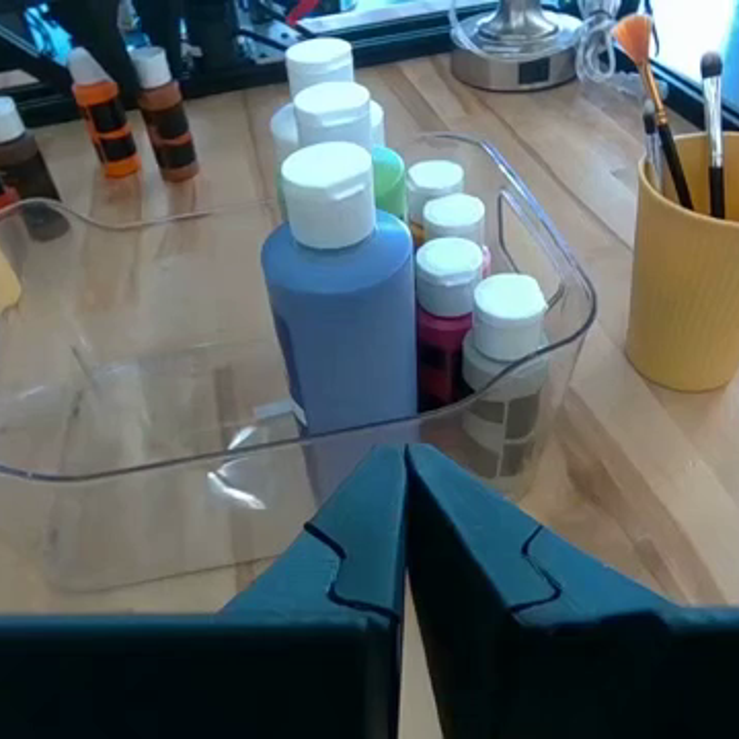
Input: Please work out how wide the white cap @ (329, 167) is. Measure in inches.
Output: Approximately 1.0 in
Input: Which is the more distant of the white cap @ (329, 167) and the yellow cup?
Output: The yellow cup
